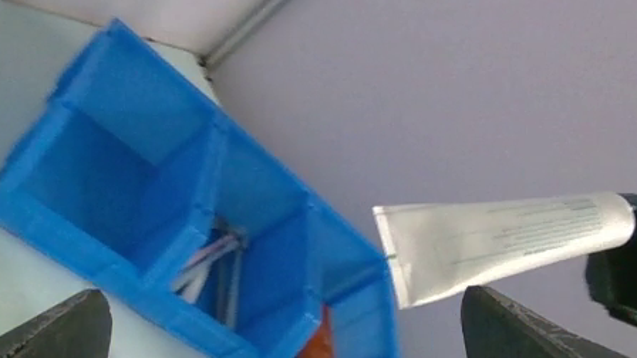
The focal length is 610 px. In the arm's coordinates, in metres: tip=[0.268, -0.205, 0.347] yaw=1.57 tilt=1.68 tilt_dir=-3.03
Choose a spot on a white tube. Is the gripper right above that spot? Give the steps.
White tube: at (455, 245)
Where the gripper would land: below the image
Offset right in the image ≈ 0.118 m
Offset up in the image ≈ 0.112 m
Image right, in the arm's axes = (cos(yaw), sin(yaw)) = (cos(1.57), sin(1.57)) = (0.001, 1.000)
Image up, in the arm's axes = (-sin(yaw), cos(yaw)) = (-1.000, 0.001)
Move = offset right * image right + offset up * image up = 0.118 * (0.001, 1.000) + 0.112 * (-1.000, 0.001) = (-0.112, 0.118) m
Goal = tip + move = (0.268, -0.205) + (-0.112, 0.118) = (0.156, -0.087) m
Length of the move = sqrt((-0.112)^2 + 0.118^2) = 0.163 m
Lined up (within 0.02 m)? 0.163 >= 0.02, so no
